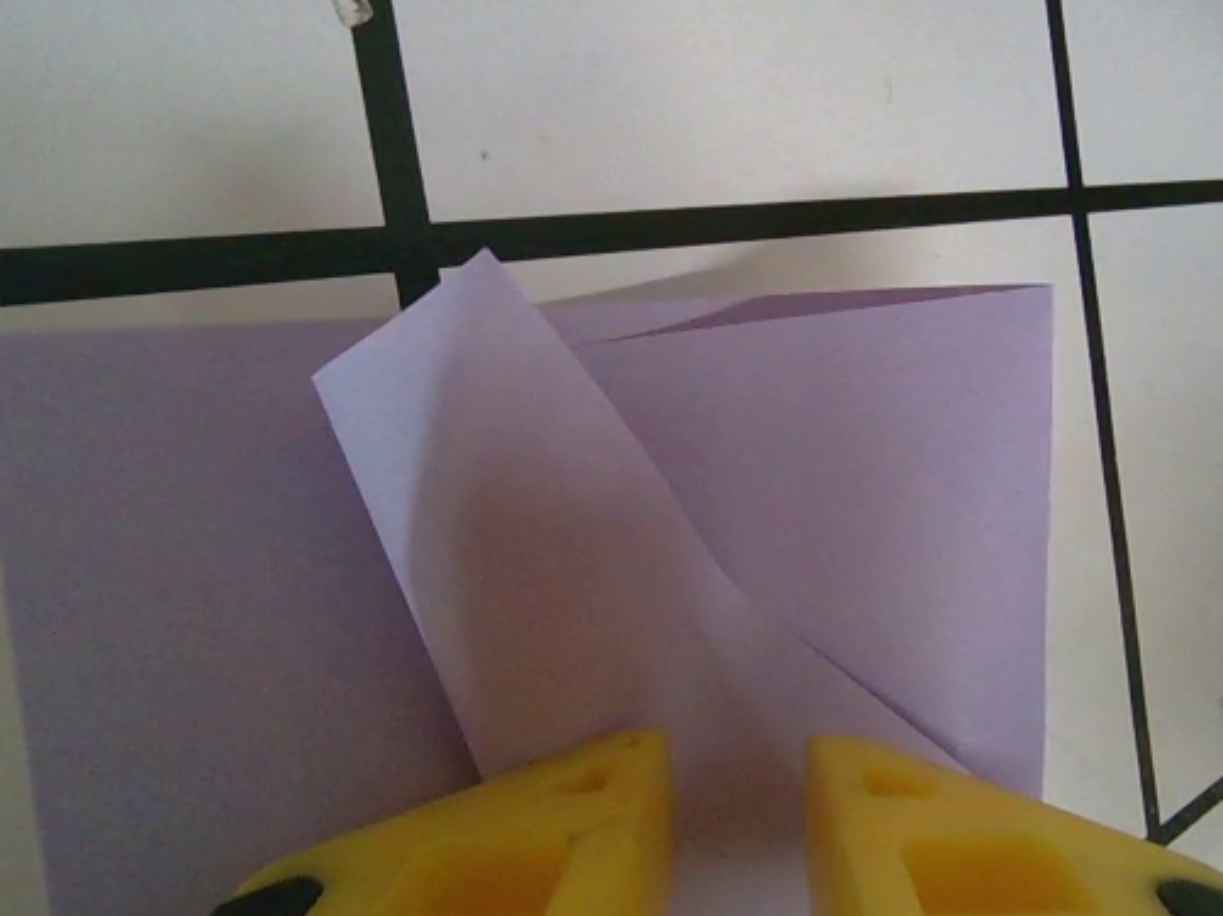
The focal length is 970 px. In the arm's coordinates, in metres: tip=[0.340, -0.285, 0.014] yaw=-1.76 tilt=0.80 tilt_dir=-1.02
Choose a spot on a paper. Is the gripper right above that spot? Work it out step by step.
Paper: pixel (578, 612)
Going straight down, the gripper lands at: (719, 775)
Error right in the picture ≈ -0.014 m
Error up in the picture ≈ 0.017 m
Picture right, in the arm's axes = (cos(yaw), sin(yaw)) = (cos(-1.76), sin(-1.76)) = (-0.188, -0.982)
Picture up, in the arm's axes = (-sin(yaw), cos(yaw)) = (0.982, -0.188)
Move = error right × picture right + error up × picture up = -0.014 × (-0.188, -0.982) + 0.017 × (0.982, -0.188) = (0.019, 0.011) m
Goal = tip + move = (0.340, -0.285) + (0.019, 0.011) = (0.359, -0.274) m
Distance to move = √(0.019² + 0.011²) = 0.022 m
Lined up (within 0.02 m)? 0.022 ≥ 0.02, so no
